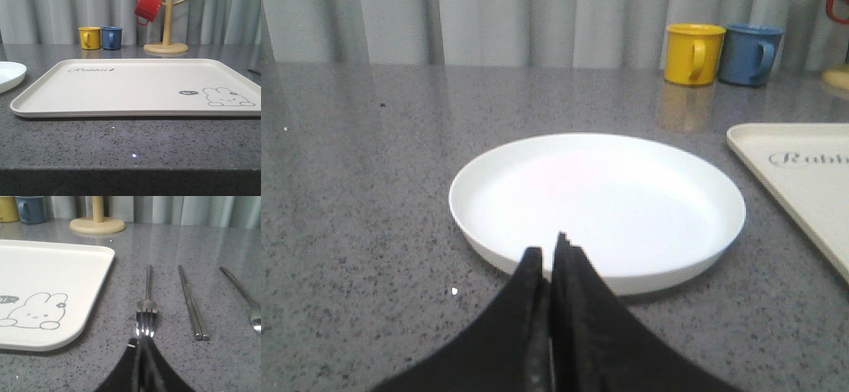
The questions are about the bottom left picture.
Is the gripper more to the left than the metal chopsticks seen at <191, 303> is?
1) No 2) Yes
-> 2) Yes
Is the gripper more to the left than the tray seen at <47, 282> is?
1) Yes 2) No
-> 2) No
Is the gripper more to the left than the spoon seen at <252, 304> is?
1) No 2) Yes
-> 2) Yes
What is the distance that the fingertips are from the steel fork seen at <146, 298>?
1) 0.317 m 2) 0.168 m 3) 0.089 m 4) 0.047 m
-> 2) 0.168 m
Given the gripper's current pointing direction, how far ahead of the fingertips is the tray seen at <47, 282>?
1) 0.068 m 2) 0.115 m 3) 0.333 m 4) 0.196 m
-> 4) 0.196 m
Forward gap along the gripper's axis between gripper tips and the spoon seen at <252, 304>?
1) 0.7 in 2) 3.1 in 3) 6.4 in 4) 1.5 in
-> 3) 6.4 in
